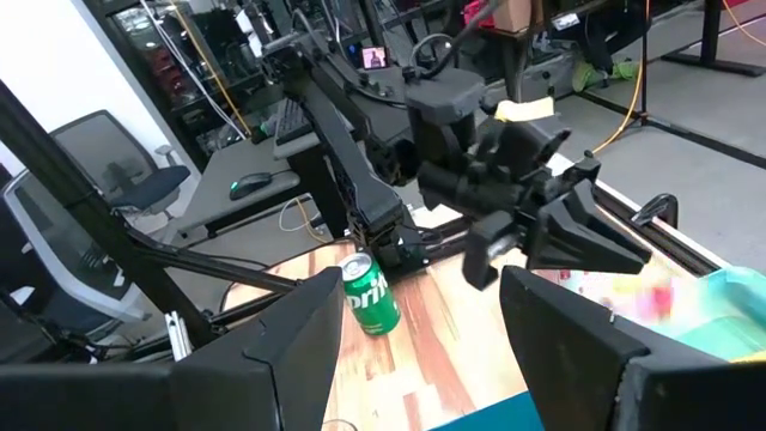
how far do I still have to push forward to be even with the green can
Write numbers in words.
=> Thirty-seven centimetres.
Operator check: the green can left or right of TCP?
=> Left.
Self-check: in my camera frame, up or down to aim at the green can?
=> Down.
